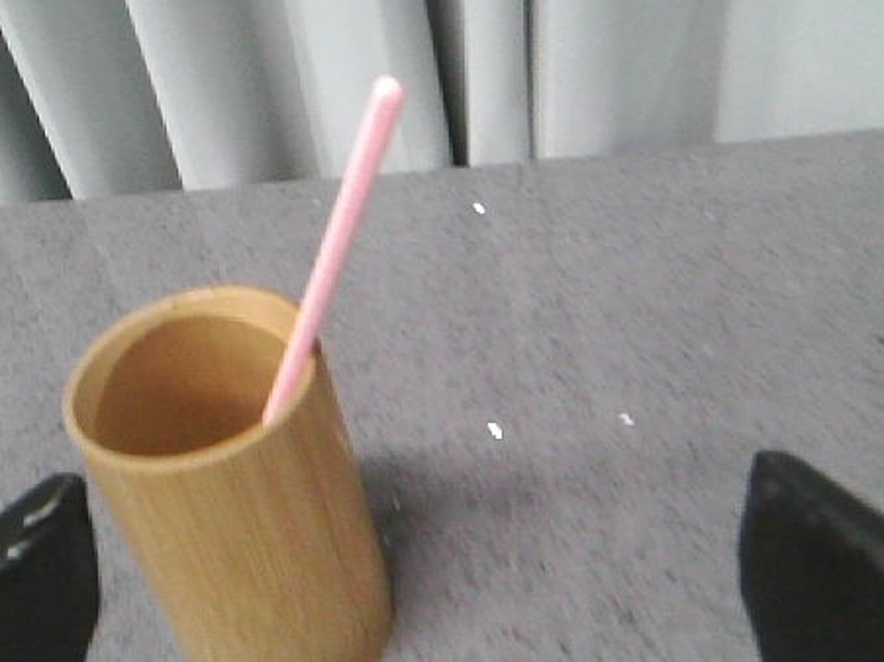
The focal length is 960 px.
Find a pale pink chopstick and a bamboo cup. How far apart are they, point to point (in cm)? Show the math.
Pale pink chopstick: pixel (332, 257), depth ~ 27.3 cm
Bamboo cup: pixel (236, 500), depth ~ 27.4 cm
Difference across the image ~ 7.4 cm
Depth difference = 27.4 - 27.3 = 0.1 cm
Total distance = sqrt(difference across the image**2 + depth difference**2) = sqrt(7.4**2 + 0.1**2) = 7.4 cm
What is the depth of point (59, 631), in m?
0.100
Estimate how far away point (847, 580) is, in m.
0.090
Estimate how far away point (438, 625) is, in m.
0.358
